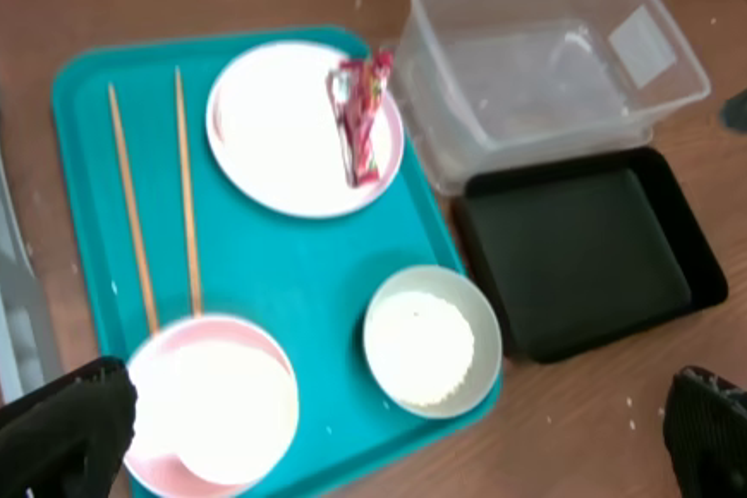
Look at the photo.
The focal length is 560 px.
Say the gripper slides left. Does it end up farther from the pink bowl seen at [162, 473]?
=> no
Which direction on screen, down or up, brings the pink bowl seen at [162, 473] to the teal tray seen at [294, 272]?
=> up
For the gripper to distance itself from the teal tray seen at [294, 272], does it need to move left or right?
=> right
